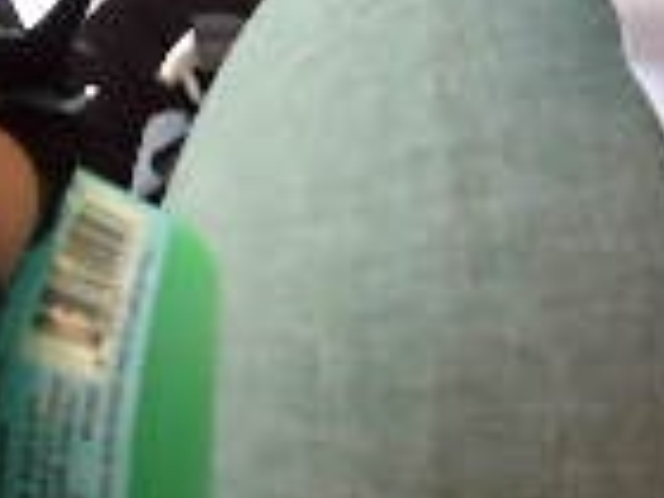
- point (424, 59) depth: 13.3 centimeters
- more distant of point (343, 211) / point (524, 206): Point (343, 211)
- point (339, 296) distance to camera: 13.1 centimeters
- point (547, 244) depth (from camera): 9.0 centimeters
